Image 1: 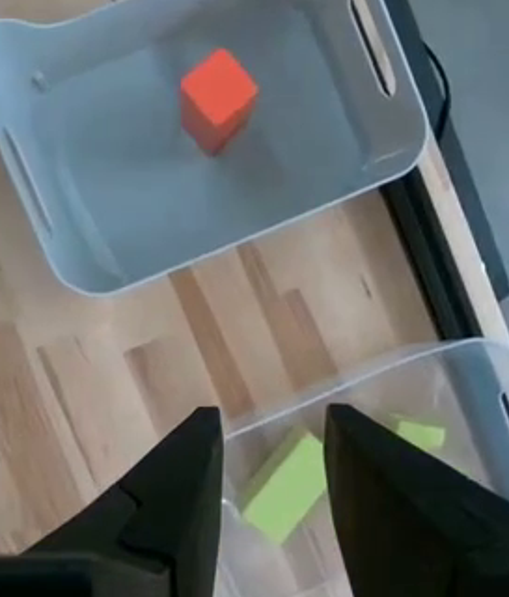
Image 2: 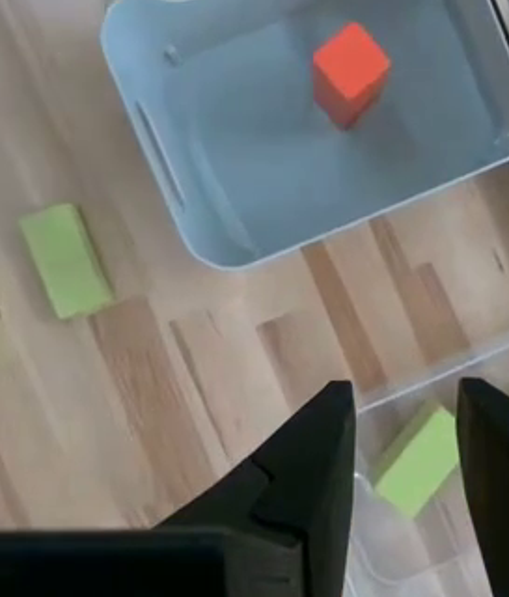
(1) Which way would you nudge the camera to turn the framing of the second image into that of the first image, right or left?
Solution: right
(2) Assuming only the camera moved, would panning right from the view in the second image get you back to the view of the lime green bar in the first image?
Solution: yes
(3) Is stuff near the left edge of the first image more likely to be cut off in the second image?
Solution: no
